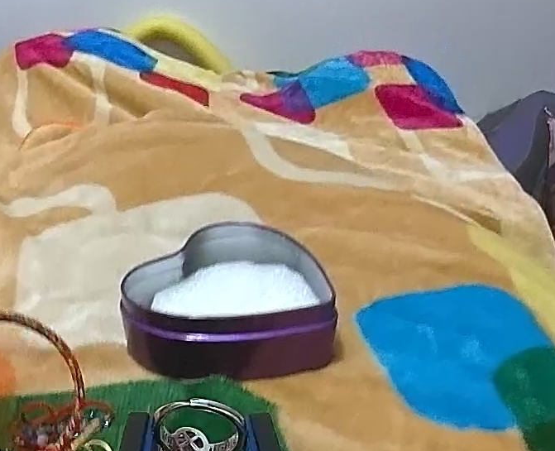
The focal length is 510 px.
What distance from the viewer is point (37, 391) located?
0.689ft

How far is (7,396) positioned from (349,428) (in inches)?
6.18

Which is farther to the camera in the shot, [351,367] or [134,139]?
[134,139]

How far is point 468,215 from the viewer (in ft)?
1.65

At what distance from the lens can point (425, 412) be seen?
19.8cm

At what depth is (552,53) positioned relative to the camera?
1417 mm

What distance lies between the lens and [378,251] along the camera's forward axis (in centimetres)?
30.6

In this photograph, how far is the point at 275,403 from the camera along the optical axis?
20.1cm

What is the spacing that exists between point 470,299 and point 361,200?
0.392ft

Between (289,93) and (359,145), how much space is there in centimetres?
19.8

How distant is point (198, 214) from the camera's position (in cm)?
34.7

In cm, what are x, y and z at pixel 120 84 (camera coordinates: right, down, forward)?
(-20.1, -19.3, 64.3)

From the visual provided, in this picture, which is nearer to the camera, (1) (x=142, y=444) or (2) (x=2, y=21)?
(1) (x=142, y=444)

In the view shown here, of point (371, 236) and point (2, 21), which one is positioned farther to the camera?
point (2, 21)

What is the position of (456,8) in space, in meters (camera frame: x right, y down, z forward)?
(0.554, -0.657, 1.376)

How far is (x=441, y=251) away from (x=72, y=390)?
0.729 ft

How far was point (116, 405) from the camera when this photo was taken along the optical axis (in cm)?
20.5

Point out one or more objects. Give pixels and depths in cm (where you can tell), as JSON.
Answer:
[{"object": "purple heart-shaped tin", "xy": [231, 319], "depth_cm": 20.7}, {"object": "silver ring", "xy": [198, 433]}]
